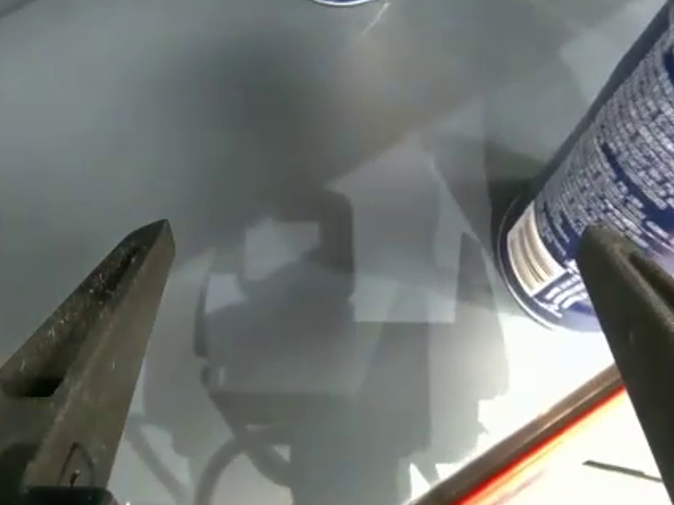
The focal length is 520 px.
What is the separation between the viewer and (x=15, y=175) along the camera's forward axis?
22.9 centimetres

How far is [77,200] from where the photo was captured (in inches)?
8.95

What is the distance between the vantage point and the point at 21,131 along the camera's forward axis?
23.3 centimetres

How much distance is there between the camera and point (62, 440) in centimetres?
7.5

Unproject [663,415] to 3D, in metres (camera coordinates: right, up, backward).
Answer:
(0.059, -0.029, -0.092)

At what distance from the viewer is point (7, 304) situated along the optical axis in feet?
0.709

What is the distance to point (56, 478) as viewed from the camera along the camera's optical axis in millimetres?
73

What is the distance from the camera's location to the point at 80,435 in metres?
0.080

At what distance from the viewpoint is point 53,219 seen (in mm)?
225

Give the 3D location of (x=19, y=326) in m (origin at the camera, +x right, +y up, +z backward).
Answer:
(-0.132, -0.031, -0.214)

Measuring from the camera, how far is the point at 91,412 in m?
0.084

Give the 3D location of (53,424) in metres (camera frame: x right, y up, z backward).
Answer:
(-0.040, -0.025, -0.073)
